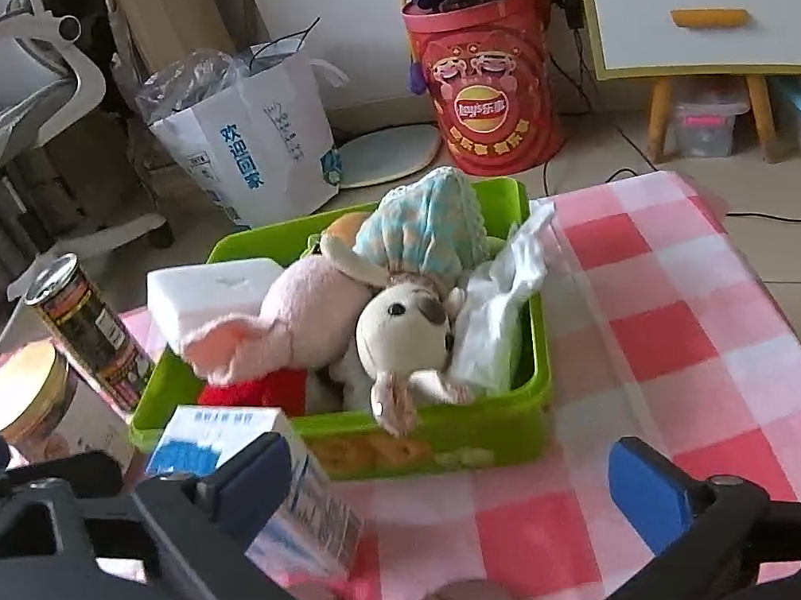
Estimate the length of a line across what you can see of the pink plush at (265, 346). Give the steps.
True size ≈ 9.7 cm
Edges: (211, 384), (357, 282)
Size in pixels = sqrt((357 - 211)^2 + (384 - 282)^2) = 178 px
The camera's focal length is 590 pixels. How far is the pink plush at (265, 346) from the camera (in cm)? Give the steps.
Distance = focal length * true size / size in pixels = 590 * 9.7 / 178 = 32.2 cm
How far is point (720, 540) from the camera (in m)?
0.072
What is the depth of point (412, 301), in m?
0.304
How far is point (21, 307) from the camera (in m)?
1.120
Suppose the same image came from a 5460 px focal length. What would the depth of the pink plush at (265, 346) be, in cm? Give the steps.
Distance = focal length * true size / size in pixels = 5460 * 9.7 / 178 = 297.5 cm
